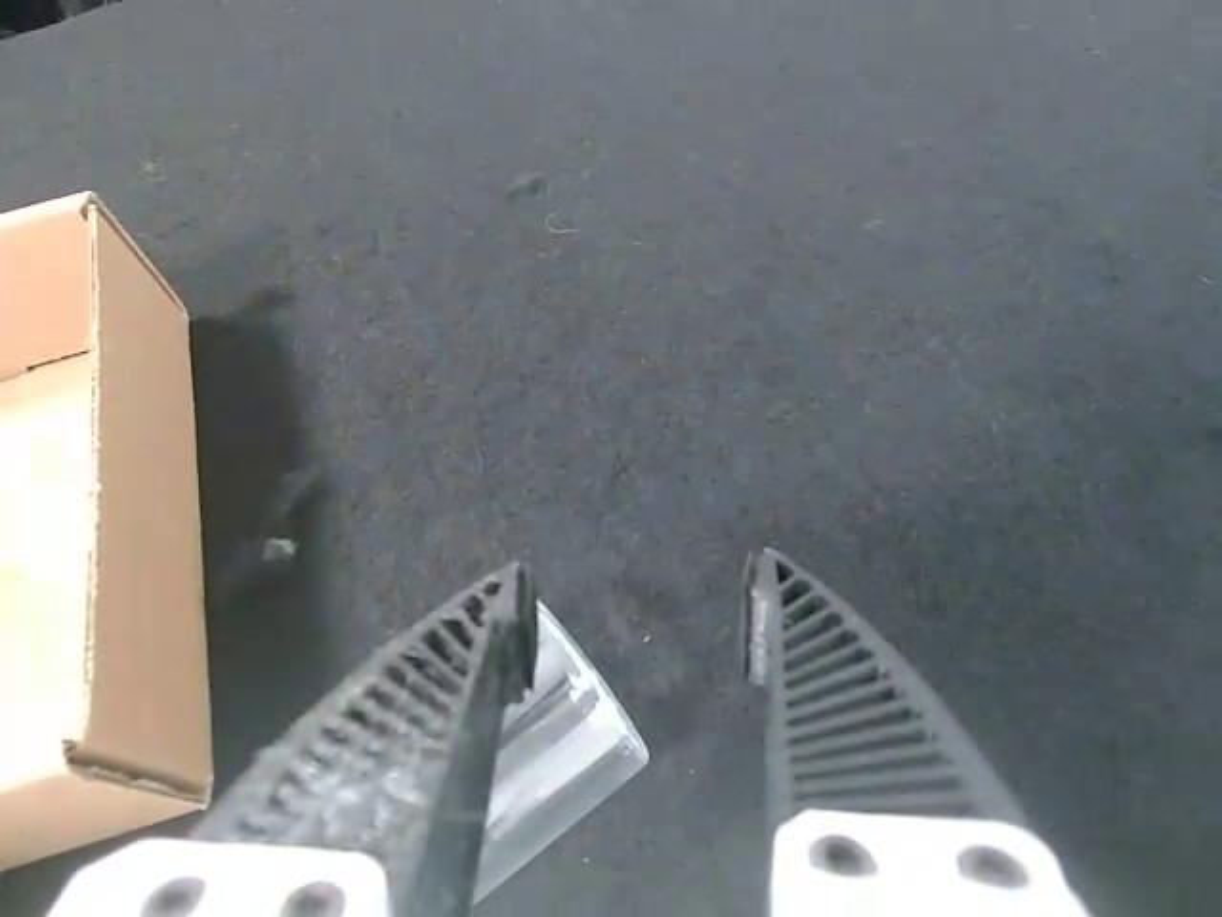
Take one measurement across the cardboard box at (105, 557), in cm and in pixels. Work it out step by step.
True size ≈ 15.2 cm
Endpoints: (105, 211), (105, 835)
Apparent size = 835 - 211 = 624 px
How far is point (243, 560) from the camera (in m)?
0.224
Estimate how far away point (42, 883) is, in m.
0.190
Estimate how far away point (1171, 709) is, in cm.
17.9
